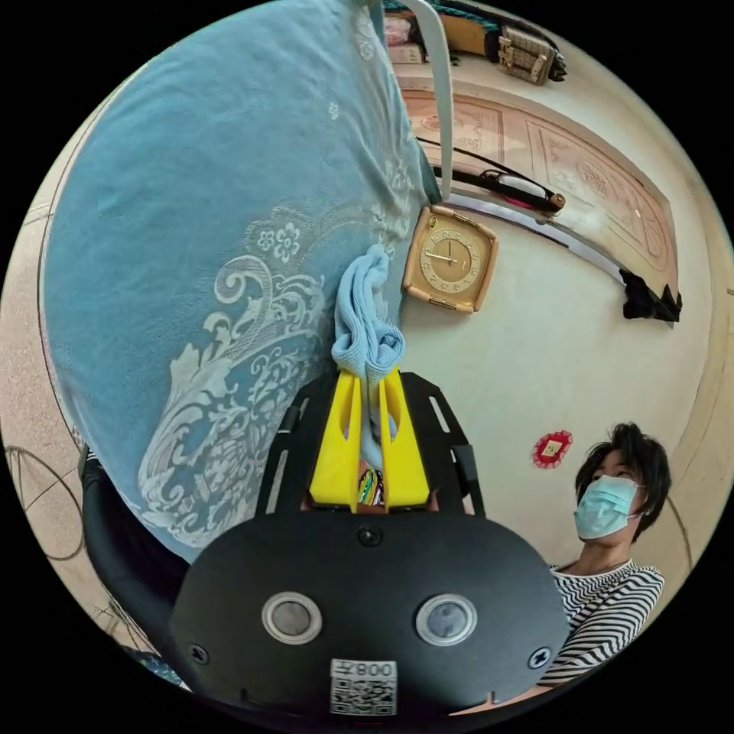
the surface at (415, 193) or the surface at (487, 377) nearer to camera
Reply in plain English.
Looks like the surface at (415, 193).

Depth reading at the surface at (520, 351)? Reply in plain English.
120.7 cm, roughly.

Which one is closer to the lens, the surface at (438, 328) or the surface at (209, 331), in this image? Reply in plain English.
The surface at (209, 331).

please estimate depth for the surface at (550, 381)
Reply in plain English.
Estimated at 118.4 cm.

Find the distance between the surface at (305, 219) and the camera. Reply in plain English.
Depth: 26.5 cm.

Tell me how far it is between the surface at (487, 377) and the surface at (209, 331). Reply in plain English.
Just about 149.8 cm.

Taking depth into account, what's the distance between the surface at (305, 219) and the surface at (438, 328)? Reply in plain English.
~120.0 cm

